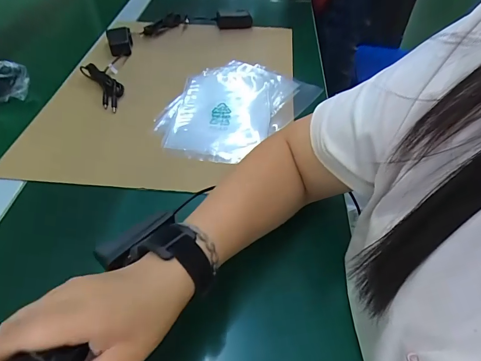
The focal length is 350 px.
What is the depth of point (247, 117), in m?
0.55
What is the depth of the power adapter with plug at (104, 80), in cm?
63.6
